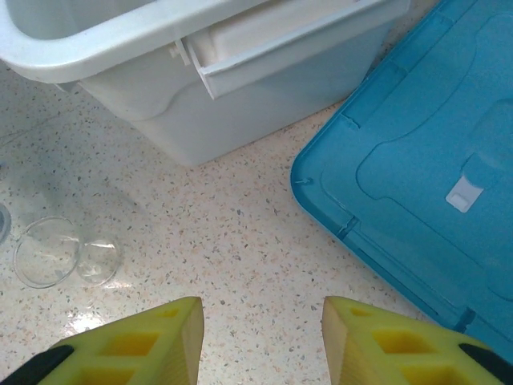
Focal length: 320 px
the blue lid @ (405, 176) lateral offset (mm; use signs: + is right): 121
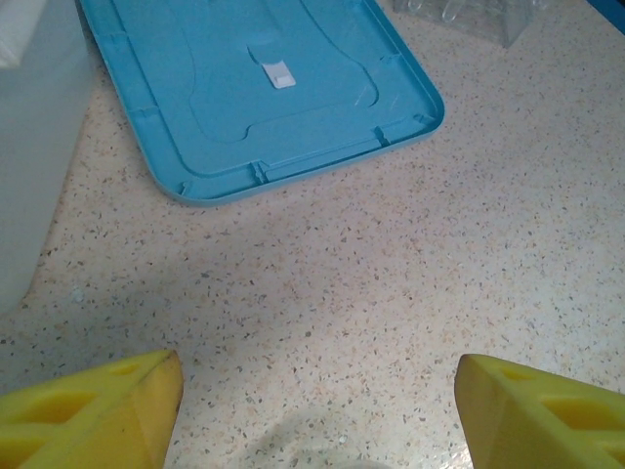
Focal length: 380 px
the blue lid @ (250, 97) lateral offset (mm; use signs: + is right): -54
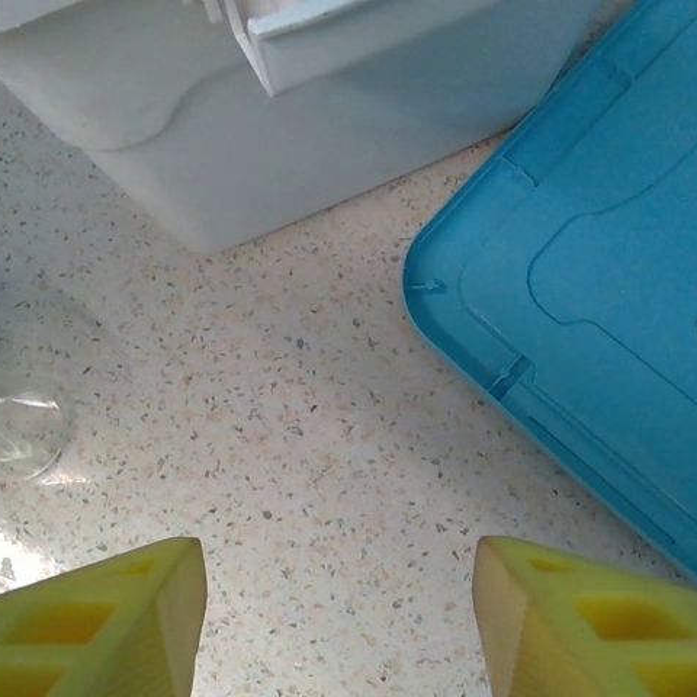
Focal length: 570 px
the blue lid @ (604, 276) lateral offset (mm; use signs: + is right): 117
